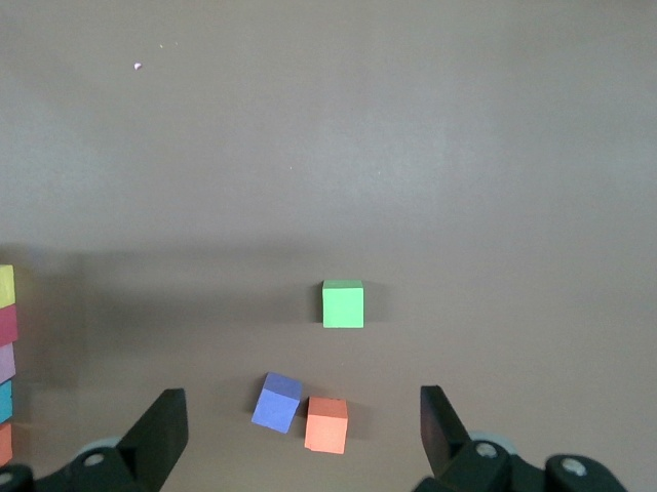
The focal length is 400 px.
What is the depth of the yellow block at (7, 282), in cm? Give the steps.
True size ~ 6.2 cm
Edge pixels: (7, 265), (7, 305)
Size in the image = 305 - 265 = 40 px
Distance = focal length * true size / size in the image = 400 * 6.2 / 40 = 62.0 cm
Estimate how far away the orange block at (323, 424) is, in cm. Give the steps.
True size ~ 6.0 cm
Edge pixels: (307, 423), (346, 427)
Size in the image = sqrt((346 - 307)**2 + (427 - 423)**2) = 39 px
Distance = focal length * true size / size in the image = 400 * 6.0 / 39 = 61.5 cm
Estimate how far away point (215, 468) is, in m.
0.671
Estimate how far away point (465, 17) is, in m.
0.592
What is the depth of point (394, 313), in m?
0.645
